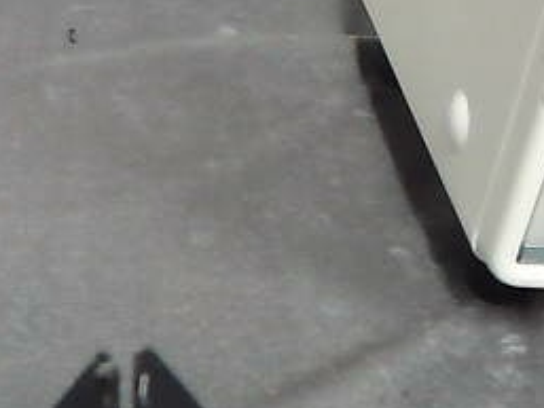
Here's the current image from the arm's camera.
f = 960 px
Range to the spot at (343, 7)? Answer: roughly 19.6 inches
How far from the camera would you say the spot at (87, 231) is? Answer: roughly 12.8 inches
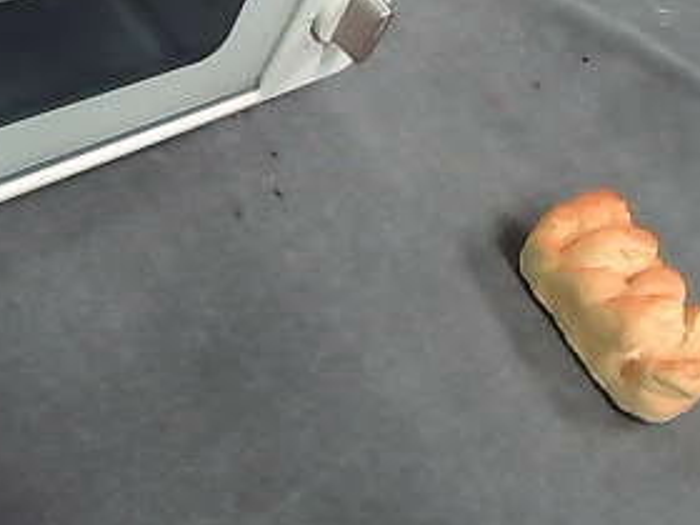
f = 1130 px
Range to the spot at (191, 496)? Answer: roughly 16.0 inches
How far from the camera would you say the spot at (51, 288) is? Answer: roughly 16.8 inches
